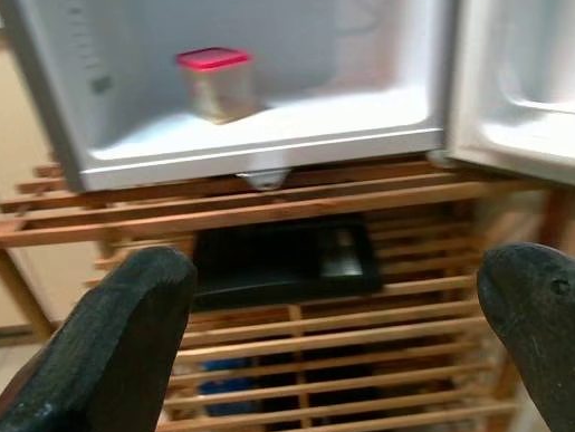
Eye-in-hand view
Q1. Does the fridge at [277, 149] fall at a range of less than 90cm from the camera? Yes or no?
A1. yes

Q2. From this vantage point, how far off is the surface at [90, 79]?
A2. 48.5cm

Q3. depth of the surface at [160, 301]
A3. 8.2cm

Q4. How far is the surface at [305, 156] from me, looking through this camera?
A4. 46.5cm

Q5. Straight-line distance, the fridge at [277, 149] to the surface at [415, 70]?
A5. 17.1cm

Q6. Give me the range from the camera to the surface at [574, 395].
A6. 7.1cm

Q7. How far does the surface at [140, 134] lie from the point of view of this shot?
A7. 49.6cm

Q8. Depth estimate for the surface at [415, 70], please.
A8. 47.7cm

